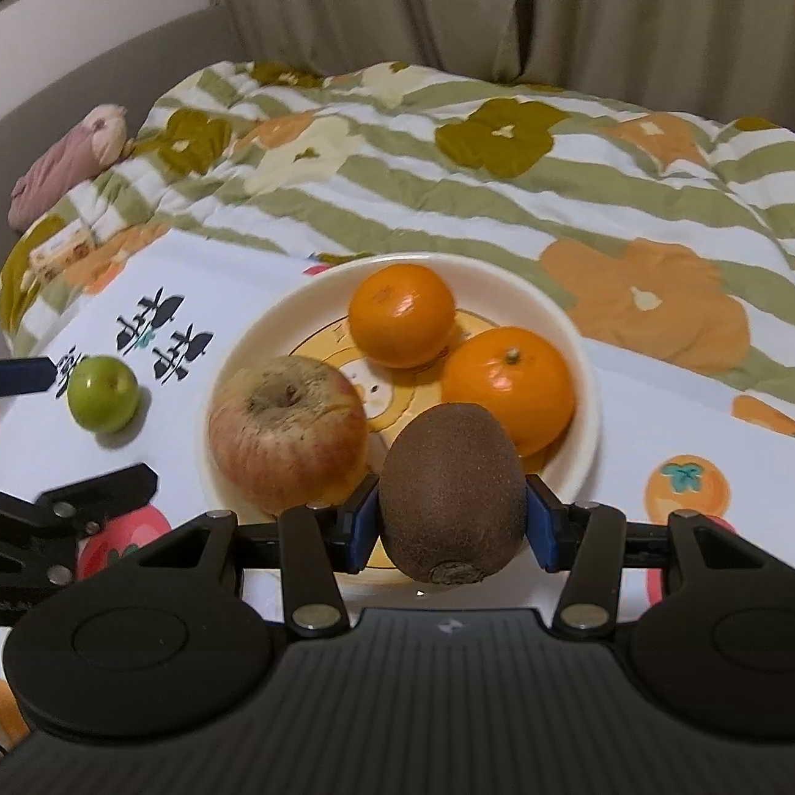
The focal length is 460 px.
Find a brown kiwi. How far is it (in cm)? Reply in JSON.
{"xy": [453, 484], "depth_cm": 11.8}
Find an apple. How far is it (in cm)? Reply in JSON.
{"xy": [103, 388], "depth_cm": 22.6}
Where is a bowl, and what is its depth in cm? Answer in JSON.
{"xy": [307, 324], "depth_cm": 27.0}
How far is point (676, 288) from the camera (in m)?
0.520
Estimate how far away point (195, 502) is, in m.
0.219
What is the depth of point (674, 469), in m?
0.210
